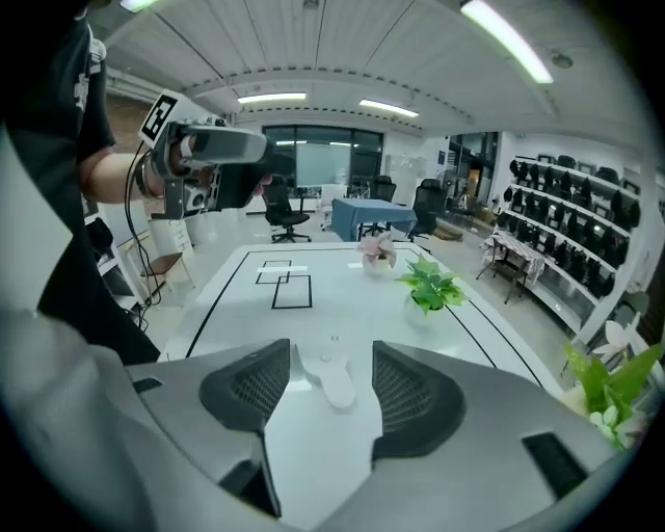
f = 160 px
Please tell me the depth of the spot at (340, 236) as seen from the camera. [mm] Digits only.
1763
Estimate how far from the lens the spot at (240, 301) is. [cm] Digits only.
25.8
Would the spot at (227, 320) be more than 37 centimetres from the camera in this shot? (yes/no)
No.
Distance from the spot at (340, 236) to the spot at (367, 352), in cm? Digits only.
163.5
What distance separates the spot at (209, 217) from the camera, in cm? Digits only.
268.7
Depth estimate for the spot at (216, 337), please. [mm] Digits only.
190
